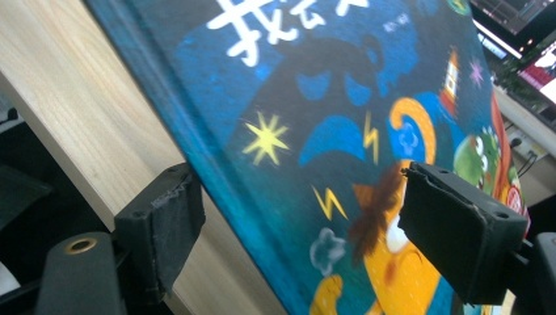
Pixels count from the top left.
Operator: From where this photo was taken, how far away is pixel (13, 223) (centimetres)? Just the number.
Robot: 20.7
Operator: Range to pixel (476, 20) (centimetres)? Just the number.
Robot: 165.0
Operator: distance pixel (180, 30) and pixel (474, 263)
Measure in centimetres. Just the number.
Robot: 10.1
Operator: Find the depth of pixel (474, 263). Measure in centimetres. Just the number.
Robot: 6.7
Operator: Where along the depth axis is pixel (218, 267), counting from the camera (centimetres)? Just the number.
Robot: 16.7
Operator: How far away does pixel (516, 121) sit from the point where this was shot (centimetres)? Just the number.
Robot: 137.1
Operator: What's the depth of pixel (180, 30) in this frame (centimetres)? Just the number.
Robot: 8.6
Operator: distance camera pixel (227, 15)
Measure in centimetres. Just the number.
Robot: 9.6
